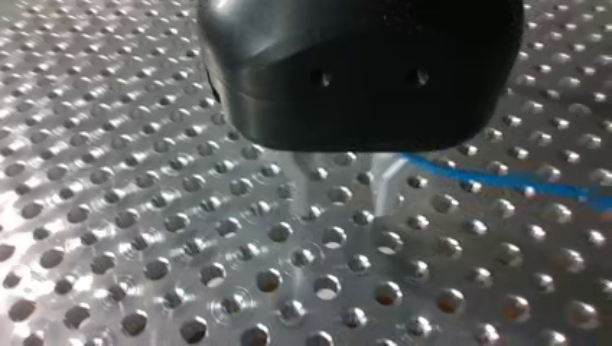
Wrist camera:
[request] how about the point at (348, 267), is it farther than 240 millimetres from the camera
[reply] No.
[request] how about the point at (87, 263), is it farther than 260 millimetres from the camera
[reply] No.
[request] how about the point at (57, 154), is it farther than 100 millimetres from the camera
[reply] Yes.
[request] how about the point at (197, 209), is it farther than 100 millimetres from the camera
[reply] Yes.
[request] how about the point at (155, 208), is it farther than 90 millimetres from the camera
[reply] Yes.
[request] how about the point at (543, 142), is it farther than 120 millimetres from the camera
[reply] Yes.
